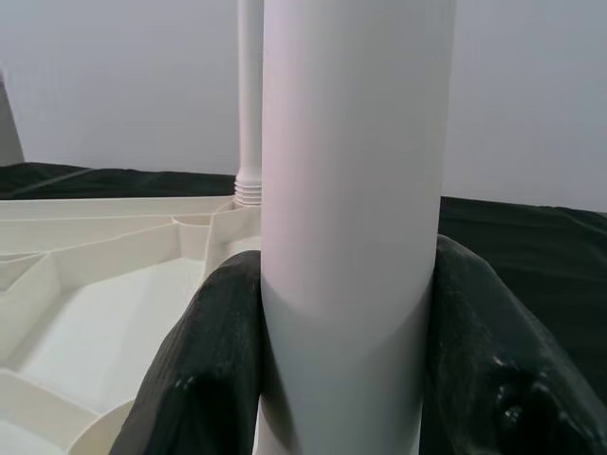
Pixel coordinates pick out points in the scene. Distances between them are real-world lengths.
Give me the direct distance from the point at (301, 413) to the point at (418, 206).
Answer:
0.045 m
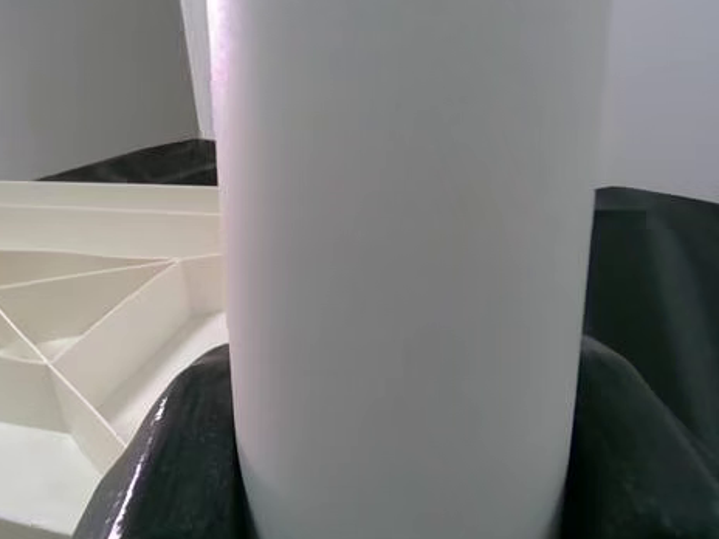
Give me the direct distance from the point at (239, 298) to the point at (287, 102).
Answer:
0.019 m
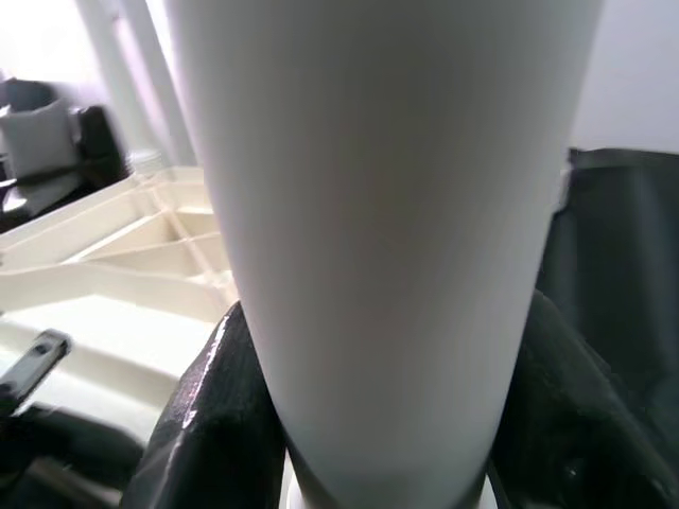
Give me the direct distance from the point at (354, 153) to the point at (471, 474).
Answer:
0.048 m
